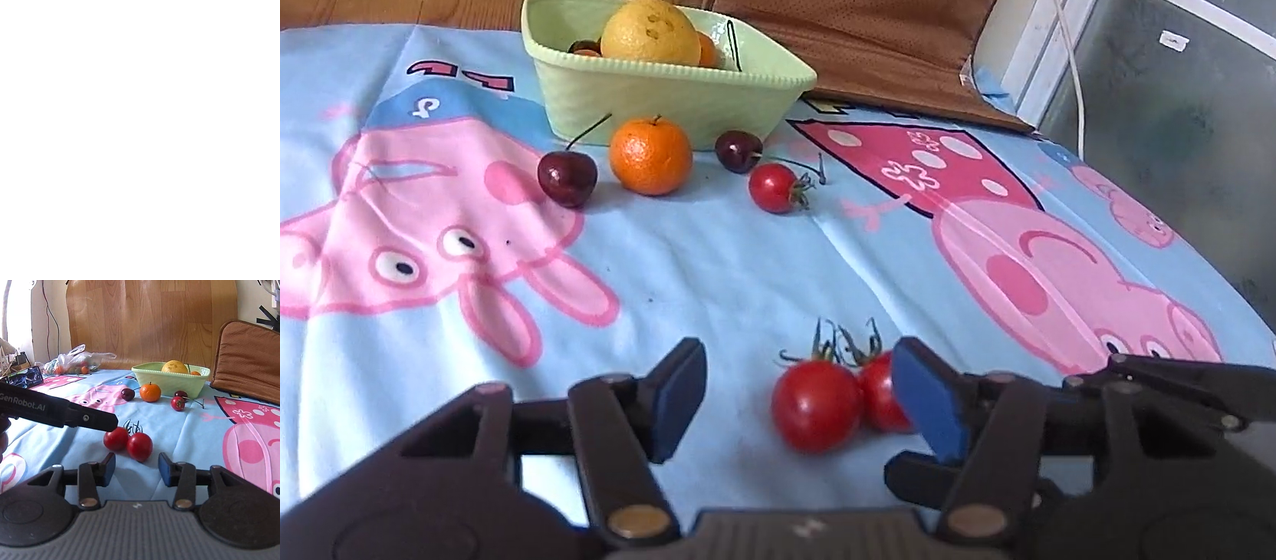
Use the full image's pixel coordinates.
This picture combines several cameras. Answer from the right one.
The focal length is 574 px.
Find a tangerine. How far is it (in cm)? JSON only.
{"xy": [649, 156], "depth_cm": 25.8}
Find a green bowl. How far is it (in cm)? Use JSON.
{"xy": [655, 100], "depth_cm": 28.7}
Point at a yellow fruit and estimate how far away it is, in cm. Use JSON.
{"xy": [649, 30], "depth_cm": 32.8}
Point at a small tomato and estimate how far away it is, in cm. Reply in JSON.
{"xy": [775, 188], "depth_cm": 28.5}
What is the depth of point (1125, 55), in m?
0.67
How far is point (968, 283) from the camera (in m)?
0.30
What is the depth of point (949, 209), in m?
0.37
